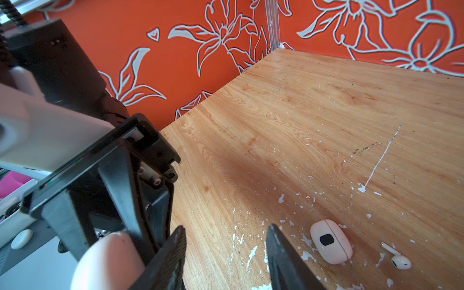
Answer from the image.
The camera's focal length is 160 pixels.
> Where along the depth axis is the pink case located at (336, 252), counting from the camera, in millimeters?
235 mm
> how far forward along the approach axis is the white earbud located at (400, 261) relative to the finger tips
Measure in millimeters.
68 mm
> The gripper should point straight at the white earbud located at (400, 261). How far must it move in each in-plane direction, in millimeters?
right 232 mm; down 144 mm
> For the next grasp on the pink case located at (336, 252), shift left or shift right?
right
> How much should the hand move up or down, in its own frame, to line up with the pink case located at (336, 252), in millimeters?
down 151 mm
